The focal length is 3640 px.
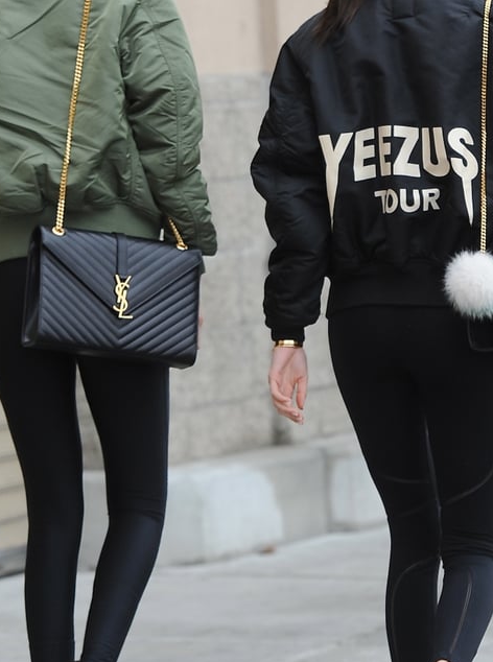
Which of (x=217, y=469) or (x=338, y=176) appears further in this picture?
(x=217, y=469)

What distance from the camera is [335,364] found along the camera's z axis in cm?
696

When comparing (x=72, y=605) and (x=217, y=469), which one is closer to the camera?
(x=72, y=605)

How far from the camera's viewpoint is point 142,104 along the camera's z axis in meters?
7.19

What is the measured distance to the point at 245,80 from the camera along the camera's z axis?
12.7 metres

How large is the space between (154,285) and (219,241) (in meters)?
5.44

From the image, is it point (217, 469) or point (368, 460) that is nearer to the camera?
point (368, 460)

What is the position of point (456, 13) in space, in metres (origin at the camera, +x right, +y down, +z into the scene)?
(0.38, -0.58, 6.59)

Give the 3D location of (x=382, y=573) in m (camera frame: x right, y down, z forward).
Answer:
(0.43, 0.77, 11.57)

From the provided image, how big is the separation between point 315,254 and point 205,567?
17.5 ft

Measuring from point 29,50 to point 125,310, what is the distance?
0.55m

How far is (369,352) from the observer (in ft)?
22.2

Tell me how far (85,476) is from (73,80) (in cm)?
496

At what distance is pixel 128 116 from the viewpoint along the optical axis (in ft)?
23.6

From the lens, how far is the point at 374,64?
664 centimetres

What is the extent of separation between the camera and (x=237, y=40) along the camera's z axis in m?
12.7

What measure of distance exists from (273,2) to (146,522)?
5.72m

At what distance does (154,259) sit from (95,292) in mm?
218

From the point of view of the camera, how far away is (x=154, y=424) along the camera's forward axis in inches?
287

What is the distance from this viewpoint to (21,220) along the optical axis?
23.5ft

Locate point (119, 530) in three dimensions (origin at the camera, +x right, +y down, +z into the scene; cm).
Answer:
(-26, 40, 732)
